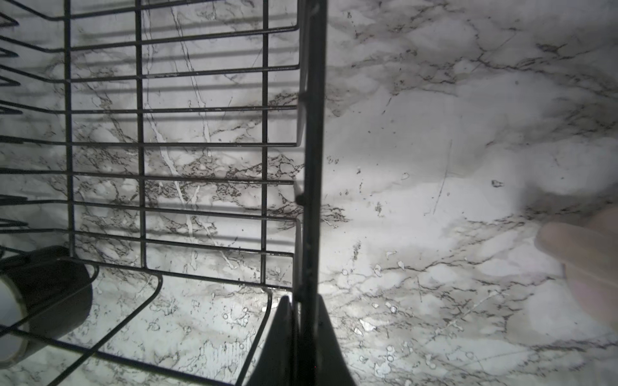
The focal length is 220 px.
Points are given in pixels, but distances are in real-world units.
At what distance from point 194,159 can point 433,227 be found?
215 millimetres

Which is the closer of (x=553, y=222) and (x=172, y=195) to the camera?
(x=553, y=222)

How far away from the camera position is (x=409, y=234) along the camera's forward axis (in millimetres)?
174

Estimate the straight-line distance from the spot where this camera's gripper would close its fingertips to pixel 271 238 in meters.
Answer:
0.104

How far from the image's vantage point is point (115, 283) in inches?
9.02

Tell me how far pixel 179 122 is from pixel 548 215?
30.9 centimetres

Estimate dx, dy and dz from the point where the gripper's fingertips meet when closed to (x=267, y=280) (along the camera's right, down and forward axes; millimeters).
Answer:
(-31, 29, 103)

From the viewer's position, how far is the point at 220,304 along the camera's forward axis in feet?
0.682

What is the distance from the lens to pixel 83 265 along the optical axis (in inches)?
9.23

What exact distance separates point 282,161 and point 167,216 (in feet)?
0.416

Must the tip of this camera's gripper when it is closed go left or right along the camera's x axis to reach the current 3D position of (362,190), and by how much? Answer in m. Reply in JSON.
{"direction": "right", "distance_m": 0.050}

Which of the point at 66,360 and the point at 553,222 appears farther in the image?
the point at 66,360

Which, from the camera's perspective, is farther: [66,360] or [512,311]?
[66,360]

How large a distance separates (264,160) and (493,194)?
0.181 m

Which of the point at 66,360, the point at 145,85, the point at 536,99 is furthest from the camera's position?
the point at 66,360

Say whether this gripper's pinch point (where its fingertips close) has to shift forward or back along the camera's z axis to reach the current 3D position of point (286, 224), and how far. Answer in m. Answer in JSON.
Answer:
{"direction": "forward", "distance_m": 0.097}

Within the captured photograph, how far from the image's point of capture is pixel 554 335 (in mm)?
160

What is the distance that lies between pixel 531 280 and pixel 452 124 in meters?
0.124

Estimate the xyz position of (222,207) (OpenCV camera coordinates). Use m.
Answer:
(-0.073, 0.018, 0.202)

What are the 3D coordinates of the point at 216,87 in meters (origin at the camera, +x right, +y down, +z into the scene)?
(-0.077, -0.085, 0.197)

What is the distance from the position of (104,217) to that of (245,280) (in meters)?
0.164

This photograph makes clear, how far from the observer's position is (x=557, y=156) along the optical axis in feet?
0.503

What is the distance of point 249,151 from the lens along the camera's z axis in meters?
0.194

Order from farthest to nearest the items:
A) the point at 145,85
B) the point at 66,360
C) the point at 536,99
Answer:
the point at 66,360
the point at 145,85
the point at 536,99

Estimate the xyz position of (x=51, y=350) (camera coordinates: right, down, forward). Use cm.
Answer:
(-28.7, 17.5, 24.8)

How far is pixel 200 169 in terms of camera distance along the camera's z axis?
20.4 centimetres

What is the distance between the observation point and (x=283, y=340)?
0.069 m
